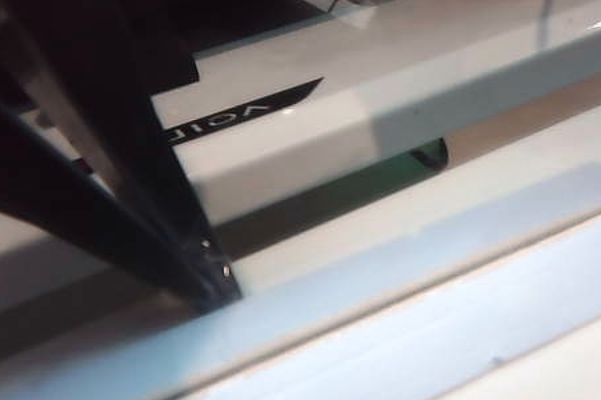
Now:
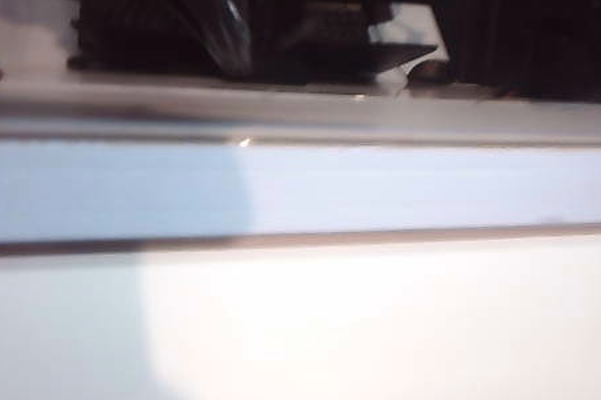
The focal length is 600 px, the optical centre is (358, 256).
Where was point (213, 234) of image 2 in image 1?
out of view
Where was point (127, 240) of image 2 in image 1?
out of view
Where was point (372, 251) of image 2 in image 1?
out of view
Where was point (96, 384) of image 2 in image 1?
out of view
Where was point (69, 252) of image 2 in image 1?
out of view
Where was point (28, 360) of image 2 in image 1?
out of view
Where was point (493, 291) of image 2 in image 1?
out of view
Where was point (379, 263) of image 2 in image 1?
out of view
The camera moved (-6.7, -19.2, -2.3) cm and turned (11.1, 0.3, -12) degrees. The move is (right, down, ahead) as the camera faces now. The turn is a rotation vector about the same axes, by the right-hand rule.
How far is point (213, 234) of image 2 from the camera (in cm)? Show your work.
In image 1: out of view, so can't triangulate
Depth ≈ 12.5 cm
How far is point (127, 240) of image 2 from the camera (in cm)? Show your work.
In image 1: out of view, so can't triangulate
Depth ≈ 12.2 cm
